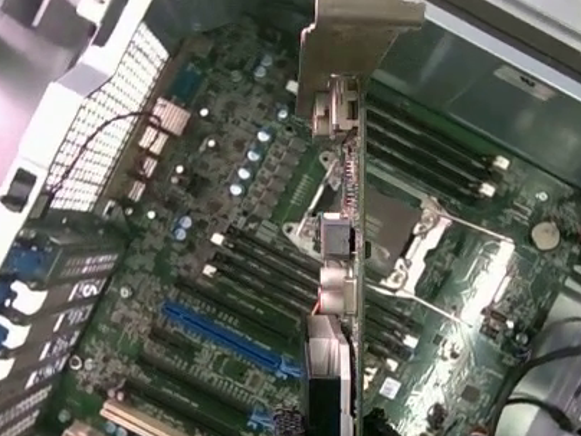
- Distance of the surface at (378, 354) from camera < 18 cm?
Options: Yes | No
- No
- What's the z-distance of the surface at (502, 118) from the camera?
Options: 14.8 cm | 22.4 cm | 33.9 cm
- 33.9 cm
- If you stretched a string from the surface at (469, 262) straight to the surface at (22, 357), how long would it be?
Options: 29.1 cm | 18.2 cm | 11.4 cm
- 29.1 cm
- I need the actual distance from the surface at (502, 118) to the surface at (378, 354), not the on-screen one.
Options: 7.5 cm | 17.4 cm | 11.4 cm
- 17.4 cm
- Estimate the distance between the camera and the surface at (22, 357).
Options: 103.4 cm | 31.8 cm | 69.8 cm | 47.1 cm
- 31.8 cm
